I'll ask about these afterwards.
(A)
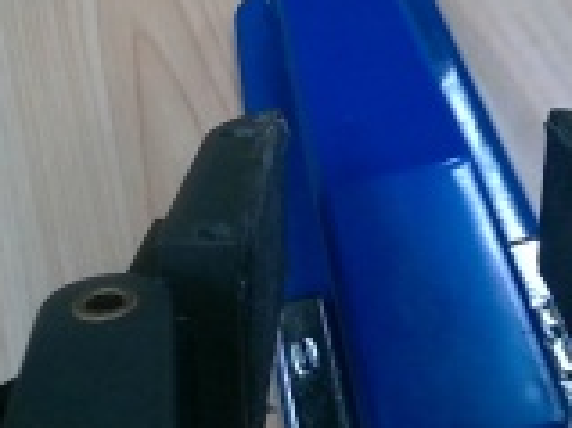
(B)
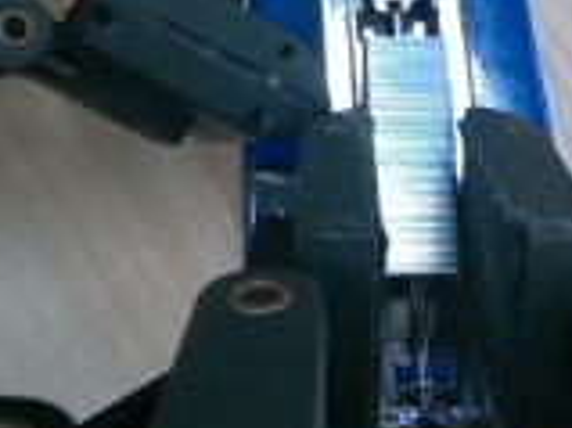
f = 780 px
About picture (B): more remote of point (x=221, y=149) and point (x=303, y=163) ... point (x=221, y=149)
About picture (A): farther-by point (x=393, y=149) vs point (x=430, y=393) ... 2.3 cm
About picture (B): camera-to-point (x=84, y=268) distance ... 15.3 cm
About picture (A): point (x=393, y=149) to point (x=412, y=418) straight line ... 4.9 cm
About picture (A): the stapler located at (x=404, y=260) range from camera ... 13.1 cm
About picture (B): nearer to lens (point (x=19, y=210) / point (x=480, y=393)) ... point (x=480, y=393)
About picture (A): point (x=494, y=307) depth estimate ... 12.4 cm
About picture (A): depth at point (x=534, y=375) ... 11.8 cm
